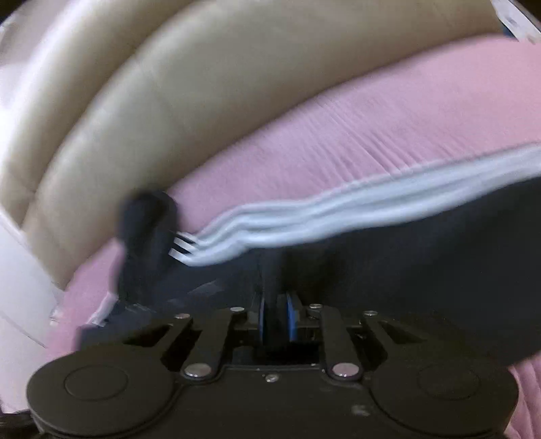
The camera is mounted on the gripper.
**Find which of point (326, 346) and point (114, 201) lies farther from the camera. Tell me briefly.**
Point (114, 201) is further.

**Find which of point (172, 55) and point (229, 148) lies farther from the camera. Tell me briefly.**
Point (229, 148) is further.

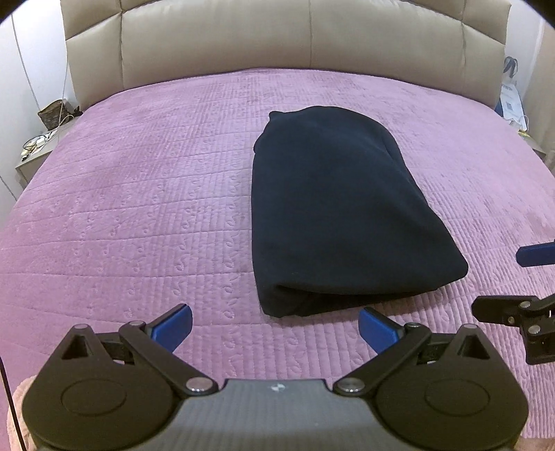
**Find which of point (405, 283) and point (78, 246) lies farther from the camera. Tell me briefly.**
Point (78, 246) is further.

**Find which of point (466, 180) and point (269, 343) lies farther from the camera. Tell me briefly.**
Point (466, 180) is further.

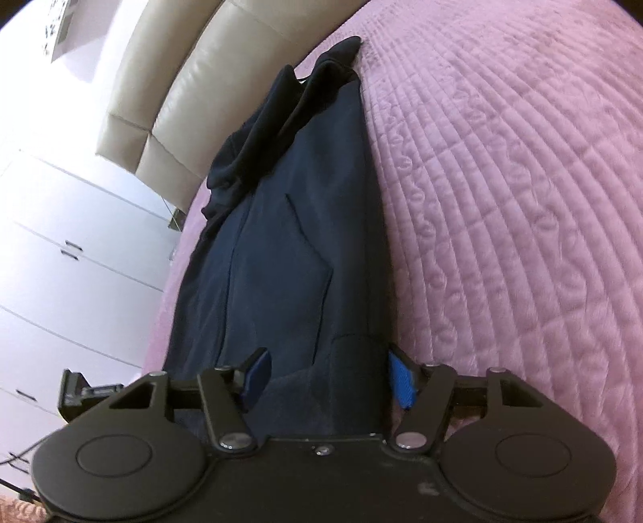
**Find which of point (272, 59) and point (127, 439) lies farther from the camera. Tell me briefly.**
Point (272, 59) is further.

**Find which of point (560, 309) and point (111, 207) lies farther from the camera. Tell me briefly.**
Point (111, 207) is further.

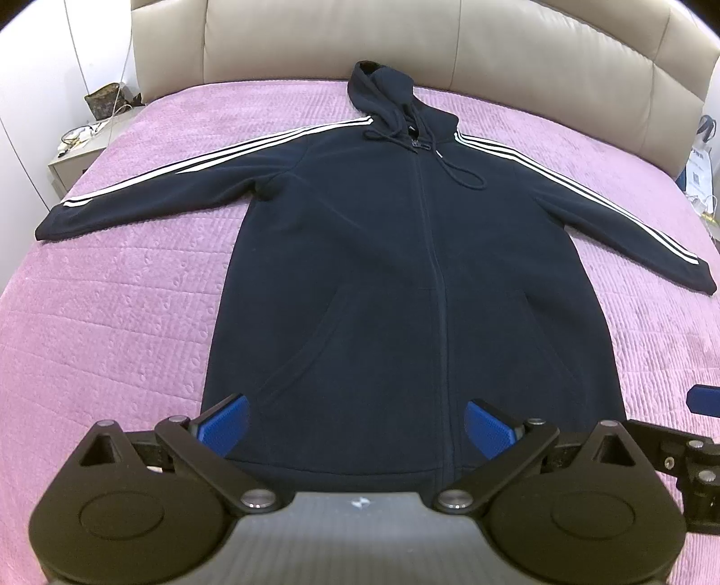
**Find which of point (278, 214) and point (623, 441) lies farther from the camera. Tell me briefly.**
Point (278, 214) is further.

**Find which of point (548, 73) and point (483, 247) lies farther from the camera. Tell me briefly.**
Point (548, 73) is further.

